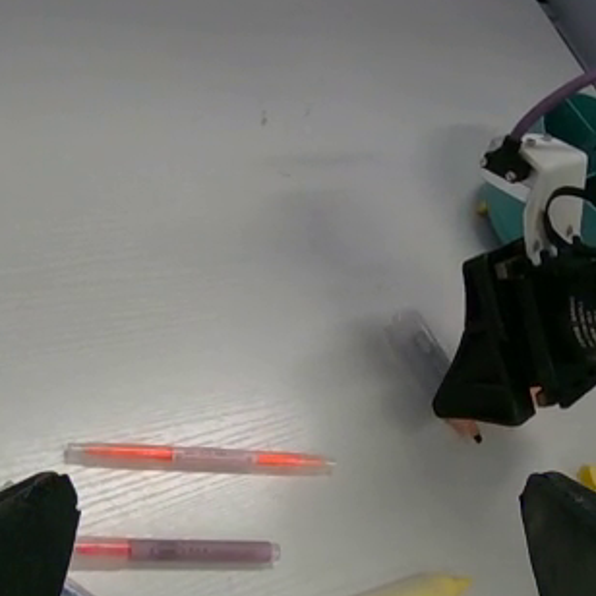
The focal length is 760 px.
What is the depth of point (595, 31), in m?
0.897
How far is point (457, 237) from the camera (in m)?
0.607
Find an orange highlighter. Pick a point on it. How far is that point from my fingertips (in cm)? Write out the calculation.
Where the fingertips would meet: pixel (296, 486), depth ~ 14.9 cm
Orange highlighter: pixel (99, 455), depth ~ 39.1 cm
Forward = object depth - fingertip depth = 39.1 - 14.9 = 24.2 cm
Right of the fingertips ~ -11.1 cm
Down from the fingertips ~ 1.1 cm
Total distance = sqrt(forward**2 + right**2 + down**2) = sqrt(24.2**2 + (-11.1)**2 + 1.1**2) = 26.6 cm
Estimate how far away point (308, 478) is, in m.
0.442
